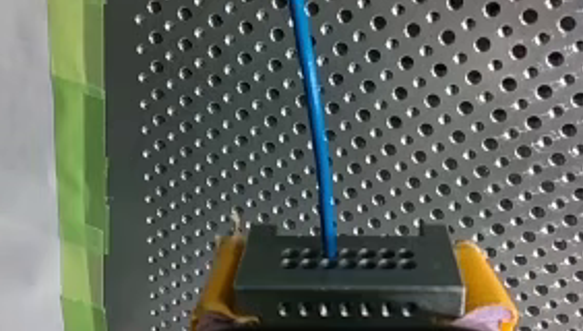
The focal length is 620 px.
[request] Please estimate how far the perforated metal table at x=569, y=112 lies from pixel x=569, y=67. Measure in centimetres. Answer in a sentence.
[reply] I get 2.8 centimetres.
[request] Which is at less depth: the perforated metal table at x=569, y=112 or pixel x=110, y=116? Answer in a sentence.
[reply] It's the perforated metal table at x=569, y=112.
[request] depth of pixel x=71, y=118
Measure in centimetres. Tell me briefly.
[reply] Roughly 46.6 centimetres.
